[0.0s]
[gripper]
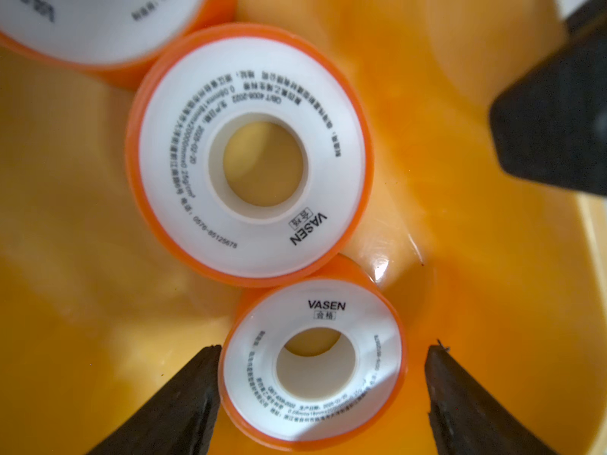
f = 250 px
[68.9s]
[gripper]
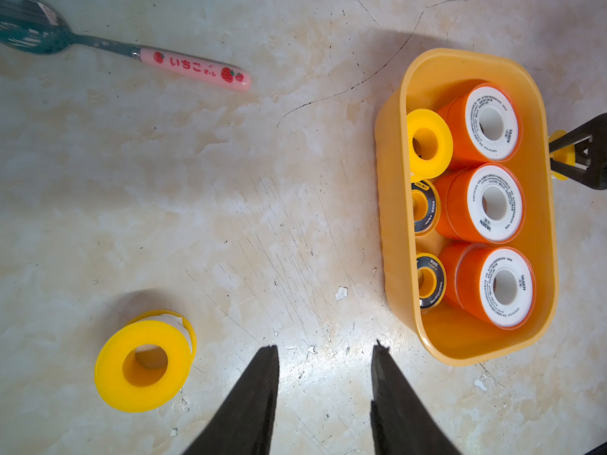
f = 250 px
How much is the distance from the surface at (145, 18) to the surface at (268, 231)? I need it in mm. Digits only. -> 183
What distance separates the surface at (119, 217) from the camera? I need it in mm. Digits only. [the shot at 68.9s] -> 198
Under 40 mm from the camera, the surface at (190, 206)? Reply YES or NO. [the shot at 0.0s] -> NO
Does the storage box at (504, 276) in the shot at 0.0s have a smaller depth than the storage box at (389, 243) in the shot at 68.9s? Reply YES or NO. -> YES
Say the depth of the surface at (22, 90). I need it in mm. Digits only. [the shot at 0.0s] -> 86
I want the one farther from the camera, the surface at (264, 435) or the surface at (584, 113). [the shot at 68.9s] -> surface at (584, 113)
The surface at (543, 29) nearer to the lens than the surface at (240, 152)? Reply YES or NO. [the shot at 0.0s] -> YES
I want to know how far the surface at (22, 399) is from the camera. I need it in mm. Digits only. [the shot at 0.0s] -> 83
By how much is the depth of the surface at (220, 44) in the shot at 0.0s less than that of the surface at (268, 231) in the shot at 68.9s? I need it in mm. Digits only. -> 157
